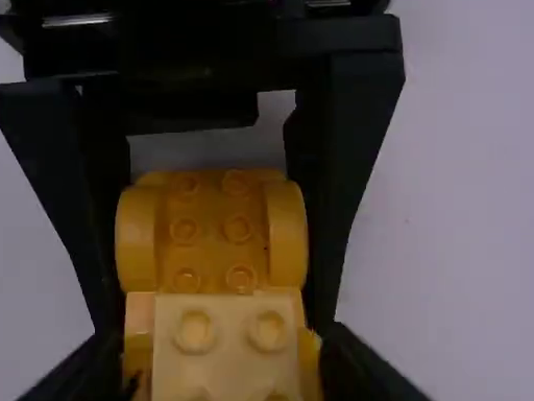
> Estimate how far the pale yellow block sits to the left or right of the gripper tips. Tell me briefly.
Looks like 2mm to the right.
